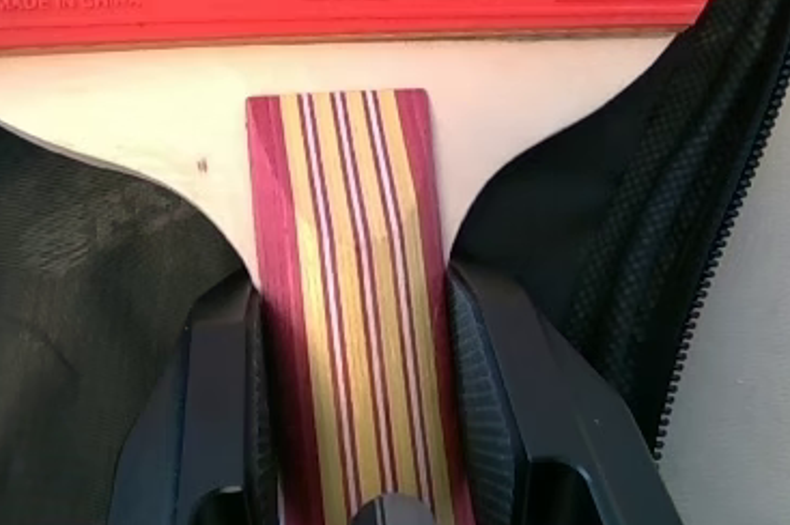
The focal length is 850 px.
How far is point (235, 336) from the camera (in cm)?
10.1
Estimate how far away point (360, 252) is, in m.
0.111
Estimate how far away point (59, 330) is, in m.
0.134
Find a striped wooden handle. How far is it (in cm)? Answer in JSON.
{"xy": [345, 242], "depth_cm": 11.1}
